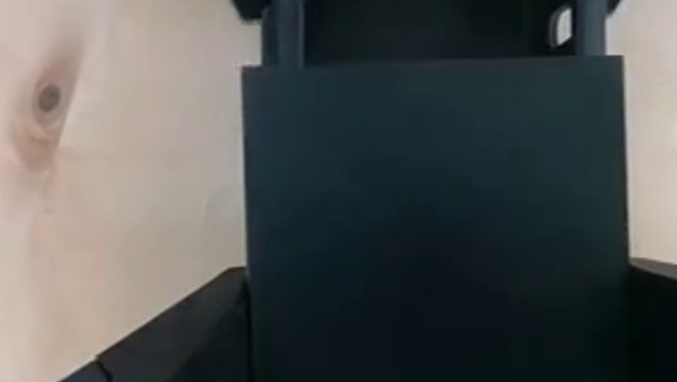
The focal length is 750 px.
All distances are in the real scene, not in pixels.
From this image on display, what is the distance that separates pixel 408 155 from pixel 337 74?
13 mm

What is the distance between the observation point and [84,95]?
146 mm

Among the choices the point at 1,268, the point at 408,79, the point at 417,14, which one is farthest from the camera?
the point at 1,268

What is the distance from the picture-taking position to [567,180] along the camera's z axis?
0.094 metres

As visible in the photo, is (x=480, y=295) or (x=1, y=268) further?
(x=1, y=268)

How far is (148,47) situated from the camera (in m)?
0.145

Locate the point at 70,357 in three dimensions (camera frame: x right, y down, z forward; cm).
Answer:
(-5.1, 3.2, 14.7)

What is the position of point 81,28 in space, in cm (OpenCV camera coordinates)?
(-4.9, -3.1, 14.5)

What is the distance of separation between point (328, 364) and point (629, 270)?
0.040 meters

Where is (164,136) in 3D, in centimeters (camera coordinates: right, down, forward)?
(-3.3, -1.0, 14.6)

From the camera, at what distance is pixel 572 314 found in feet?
0.310

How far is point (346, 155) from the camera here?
0.094m

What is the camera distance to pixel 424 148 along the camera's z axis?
9.4 cm

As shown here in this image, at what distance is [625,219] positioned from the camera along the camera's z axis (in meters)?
0.095

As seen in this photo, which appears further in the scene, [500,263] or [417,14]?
[417,14]

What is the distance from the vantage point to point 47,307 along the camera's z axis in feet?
0.483

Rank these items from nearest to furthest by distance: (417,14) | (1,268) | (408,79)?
1. (408,79)
2. (417,14)
3. (1,268)

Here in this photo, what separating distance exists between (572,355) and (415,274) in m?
0.022

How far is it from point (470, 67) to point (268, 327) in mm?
41

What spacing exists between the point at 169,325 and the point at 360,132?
32 mm

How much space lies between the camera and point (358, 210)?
9.4cm

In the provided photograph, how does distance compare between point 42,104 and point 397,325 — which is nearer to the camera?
point 397,325
